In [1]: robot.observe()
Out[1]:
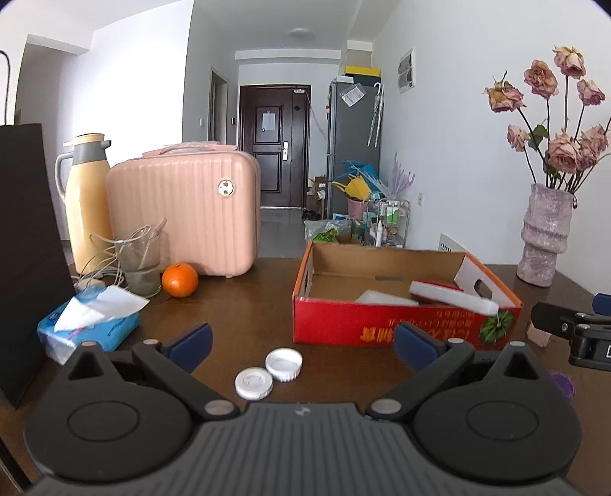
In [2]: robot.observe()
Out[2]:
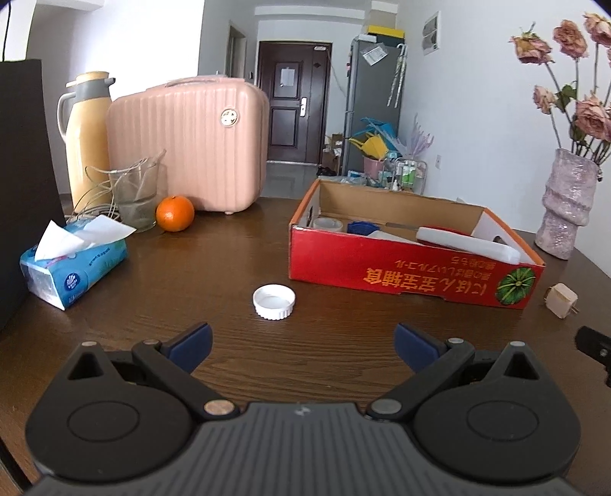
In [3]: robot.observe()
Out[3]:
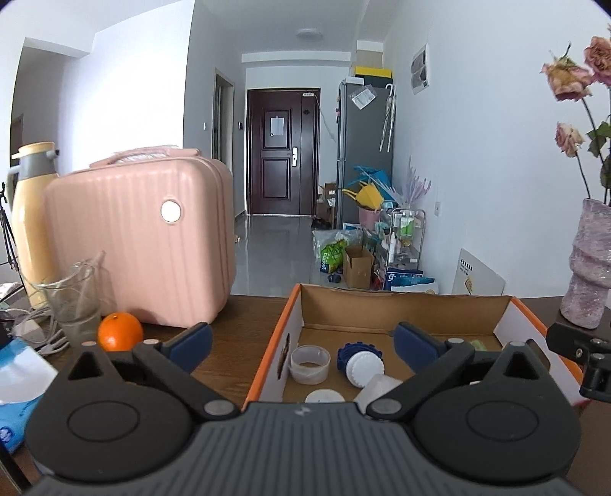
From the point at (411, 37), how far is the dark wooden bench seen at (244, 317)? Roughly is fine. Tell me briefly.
Best guess: 2.5 m.
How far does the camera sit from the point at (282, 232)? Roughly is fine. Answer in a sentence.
It's about 3.8 m away.
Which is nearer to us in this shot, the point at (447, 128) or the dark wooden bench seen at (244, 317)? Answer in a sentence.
That's the dark wooden bench seen at (244, 317).
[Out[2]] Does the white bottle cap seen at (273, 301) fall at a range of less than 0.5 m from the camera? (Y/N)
Y
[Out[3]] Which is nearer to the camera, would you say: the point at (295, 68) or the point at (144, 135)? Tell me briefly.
Closer: the point at (144, 135)
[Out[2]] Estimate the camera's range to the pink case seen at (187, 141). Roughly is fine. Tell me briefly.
0.4 m from the camera.
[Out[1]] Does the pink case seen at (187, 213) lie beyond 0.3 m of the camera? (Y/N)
Y
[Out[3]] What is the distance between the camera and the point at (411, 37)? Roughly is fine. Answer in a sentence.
I'd estimate 1.8 m.
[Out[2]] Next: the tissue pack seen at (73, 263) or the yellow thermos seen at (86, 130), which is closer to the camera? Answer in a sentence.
The tissue pack is closer to the camera.
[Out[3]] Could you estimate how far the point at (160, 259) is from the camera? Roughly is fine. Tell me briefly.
Estimated at 0.3 m.
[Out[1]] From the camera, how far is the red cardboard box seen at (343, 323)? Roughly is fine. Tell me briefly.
Approximately 0.3 m.
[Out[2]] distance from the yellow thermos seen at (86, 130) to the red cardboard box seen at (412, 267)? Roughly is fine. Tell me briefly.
approx 0.6 m
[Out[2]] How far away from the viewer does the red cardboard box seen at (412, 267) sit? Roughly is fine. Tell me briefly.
0.3 m or so.
